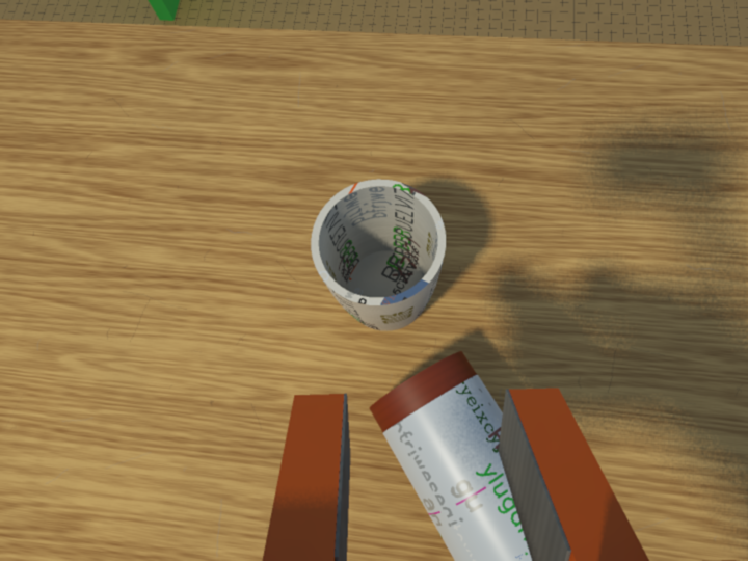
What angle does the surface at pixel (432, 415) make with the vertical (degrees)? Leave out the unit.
83
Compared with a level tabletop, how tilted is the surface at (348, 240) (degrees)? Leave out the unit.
86
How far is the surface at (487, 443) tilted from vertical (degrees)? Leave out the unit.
66
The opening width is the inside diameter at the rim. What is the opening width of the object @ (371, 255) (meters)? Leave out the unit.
0.058
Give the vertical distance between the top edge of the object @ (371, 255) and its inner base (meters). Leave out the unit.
0.082
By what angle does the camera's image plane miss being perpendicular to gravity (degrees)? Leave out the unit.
17
